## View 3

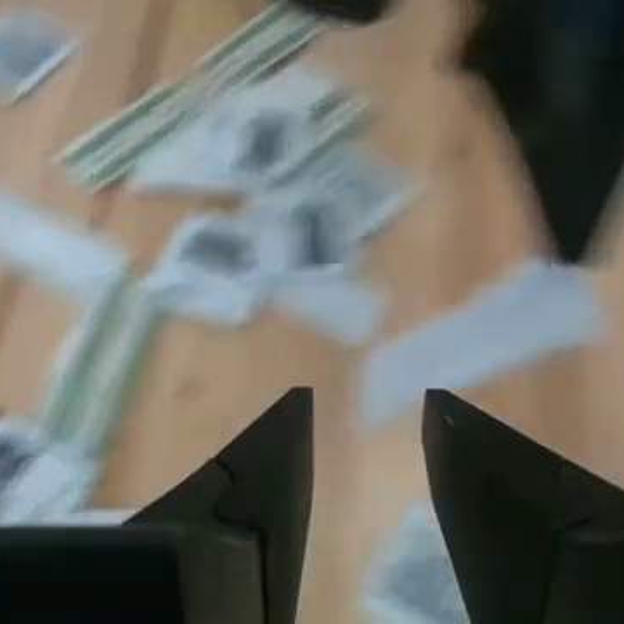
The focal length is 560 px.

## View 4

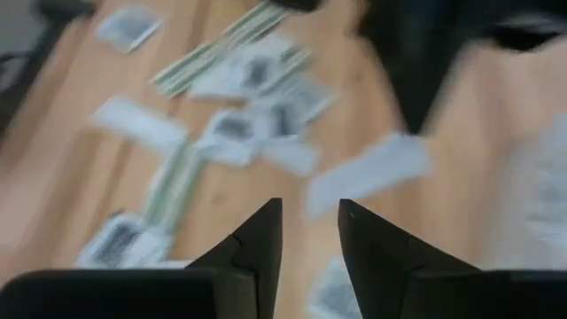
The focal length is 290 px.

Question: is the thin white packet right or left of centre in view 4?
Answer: Left

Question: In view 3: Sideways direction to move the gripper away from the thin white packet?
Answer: Right

